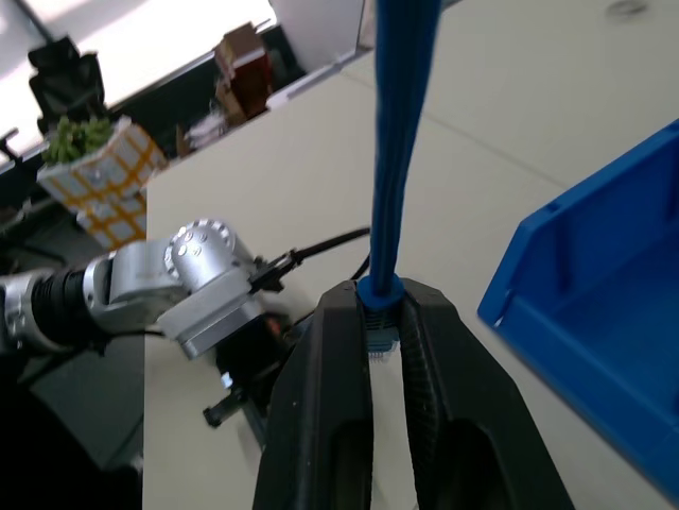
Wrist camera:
Input: Of pixel x=415, y=124 and pixel x=153, y=377, which sits deeper in the scene?
(A) pixel x=415, y=124
(B) pixel x=153, y=377
Output: B
Input: What is the true 3D distance from pixel x=189, y=274 to pixel x=406, y=281?
(A) 0.093 metres
(B) 0.188 metres
Output: B
Input: From the camera, how far is pixel x=406, y=281?
(A) 0.050 metres
(B) 0.093 metres
(C) 0.325 metres
(D) 0.174 metres
Output: B
Input: From the camera, how far is pixel x=420, y=322?
(A) 0.075 metres
(B) 0.120 metres
Output: A
Input: Report the depth value at pixel x=189, y=274.
(A) 0.144 metres
(B) 0.251 metres
(C) 0.435 metres
Output: B
Input: Camera distance of pixel x=594, y=218?
(A) 0.220 metres
(B) 0.156 metres
Output: A
Input: Find the depth of pixel x=535, y=166.
(A) 0.169 metres
(B) 1.643 metres
(C) 0.770 metres
(D) 0.361 metres
Output: D
Input: Can you measure pixel x=535, y=166 to pixel x=420, y=322?
(A) 0.339 metres
(B) 0.217 metres
Output: A
